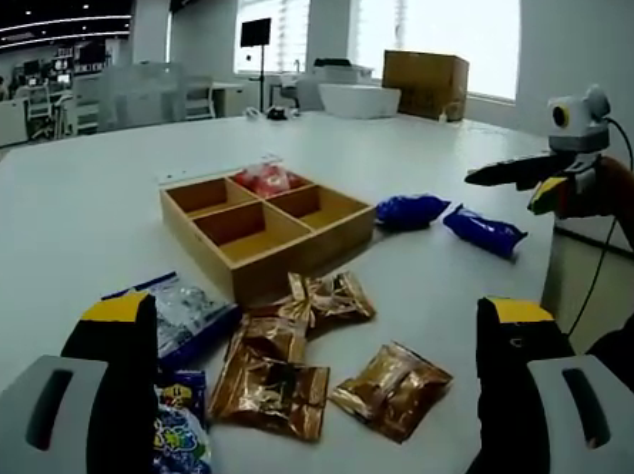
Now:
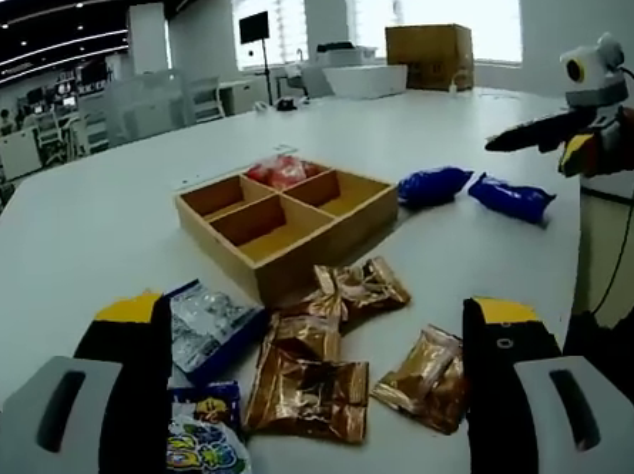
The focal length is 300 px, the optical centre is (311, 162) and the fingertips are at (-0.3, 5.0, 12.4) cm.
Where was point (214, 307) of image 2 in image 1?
[189, 301]
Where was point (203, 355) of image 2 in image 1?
[175, 343]
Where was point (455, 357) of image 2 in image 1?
[412, 372]
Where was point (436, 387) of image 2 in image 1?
[391, 397]
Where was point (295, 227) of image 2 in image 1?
[274, 234]
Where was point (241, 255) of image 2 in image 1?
[220, 254]
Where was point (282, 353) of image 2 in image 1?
[250, 350]
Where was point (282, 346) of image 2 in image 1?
[251, 344]
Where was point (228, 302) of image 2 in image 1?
[203, 297]
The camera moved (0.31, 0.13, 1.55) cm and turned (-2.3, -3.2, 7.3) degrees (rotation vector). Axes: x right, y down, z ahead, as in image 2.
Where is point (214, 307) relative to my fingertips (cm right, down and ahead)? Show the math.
Same point in image 1: (189, 301)
Lens distortion: too large to triangulate
Depth ≈ 21.4 cm
Right of the camera ≈ -7.9 cm
Down from the camera ≈ 11.8 cm
From the fingertips = (right, down, depth) − fingertips = (-7.9, 11.8, 21.4) − (-0.3, 5.0, 12.4) = (-7.6, 6.8, 9.0) cm
Between the fingers? no
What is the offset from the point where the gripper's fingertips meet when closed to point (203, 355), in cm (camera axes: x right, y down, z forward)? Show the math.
Same point in image 1: (175, 343)
Lens distortion: too large to triangulate
Depth ≈ 16.0 cm
Right of the camera ≈ -7.3 cm
Down from the camera ≈ 12.8 cm
From the fingertips = (right, down, depth) − fingertips = (-7.3, 12.8, 16.0) − (-0.3, 5.0, 12.4) = (-7.0, 7.8, 3.6) cm
Between the fingers? no
